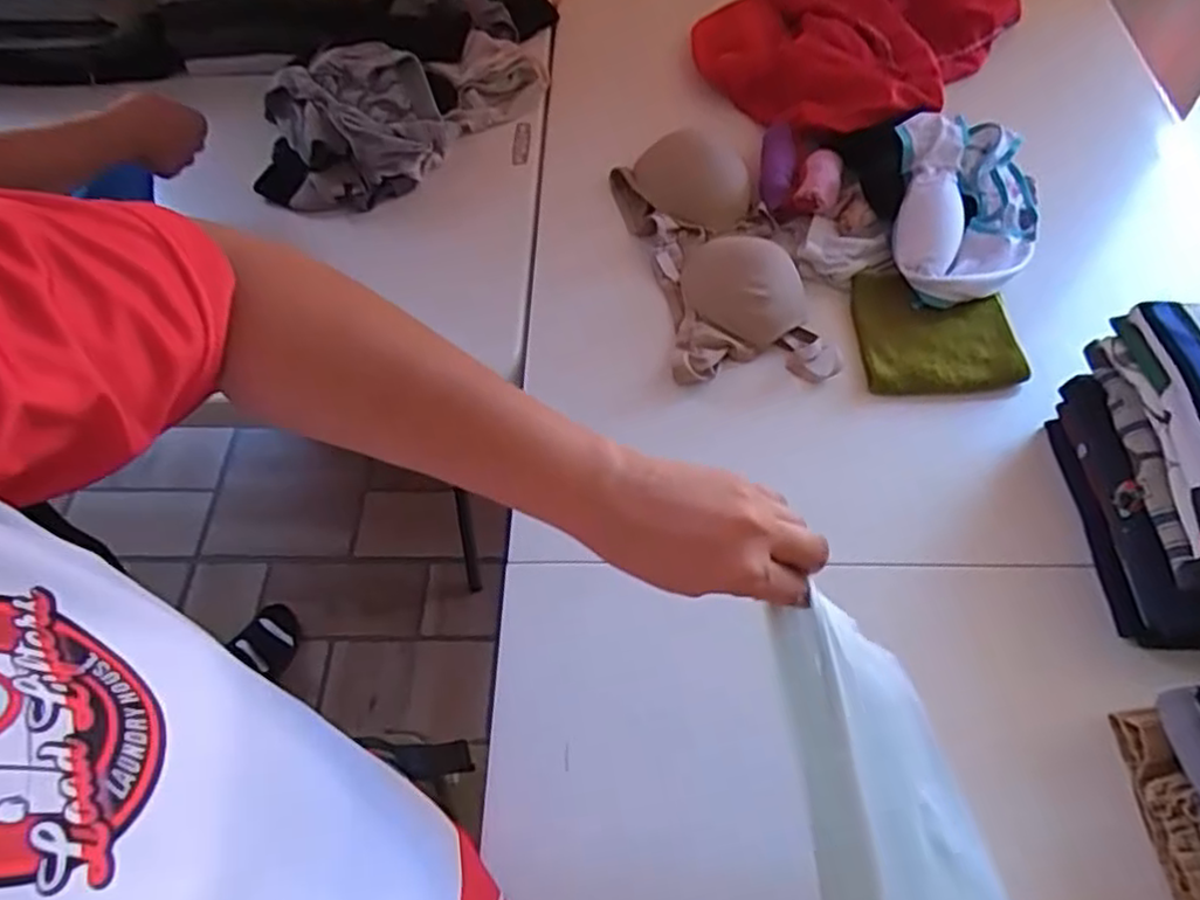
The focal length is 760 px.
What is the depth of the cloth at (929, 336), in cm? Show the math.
Edge pixels: (855, 334), (1014, 334)
Real span ≈ 15.5 cm
Span in the image = 1014 - 855 = 159 px
Depth = focal length · real span / span in the image = 760 · 15.5 / 159 = 74.1 cm
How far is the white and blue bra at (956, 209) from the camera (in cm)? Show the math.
Edge pixels: (944, 113), (944, 307)
Real span ≈ 19.6 cm
Span in the image = 307 - 113 = 194 px
Depth = focal length · real span / span in the image = 760 · 19.6 / 194 = 76.8 cm
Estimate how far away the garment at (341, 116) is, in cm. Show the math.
Edge pixels: (273, 125), (453, 125)
Real span ≈ 20.2 cm
Span in the image = 453 - 273 = 180 px
Depth = focal length · real span / span in the image = 760 · 20.2 / 180 = 85.3 cm
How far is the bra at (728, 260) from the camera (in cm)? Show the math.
Edge pixels: (688, 129), (808, 381)
Real span ≈ 28.8 cm
Span in the image = √((808 - 688)² + (381 - 129)²) = 279 px
Depth = focal length · real span / span in the image = 760 · 28.8 / 279 = 78.5 cm
